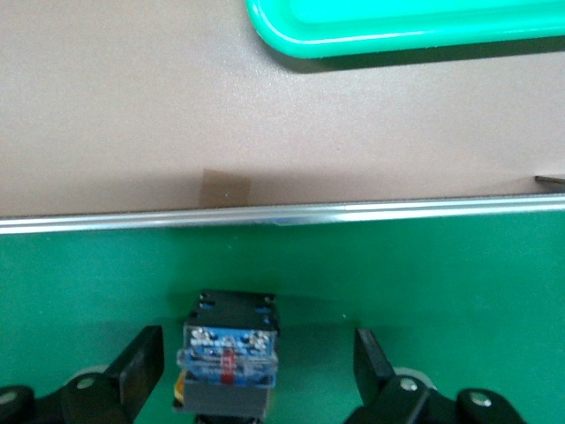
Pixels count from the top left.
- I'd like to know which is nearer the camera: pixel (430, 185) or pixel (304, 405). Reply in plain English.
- Of pixel (430, 185) and pixel (304, 405), the lower depth value goes to pixel (304, 405).
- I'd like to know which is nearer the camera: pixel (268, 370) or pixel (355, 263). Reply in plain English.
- Of pixel (268, 370) and pixel (355, 263), the lower depth value goes to pixel (268, 370).
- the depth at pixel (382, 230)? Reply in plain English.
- The image puts pixel (382, 230) at a depth of 0.139 meters.
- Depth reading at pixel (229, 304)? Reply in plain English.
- From the lens, pixel (229, 304) is about 0.137 meters away.
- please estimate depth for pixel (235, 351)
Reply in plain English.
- Pixel (235, 351) sits 0.120 meters from the camera.
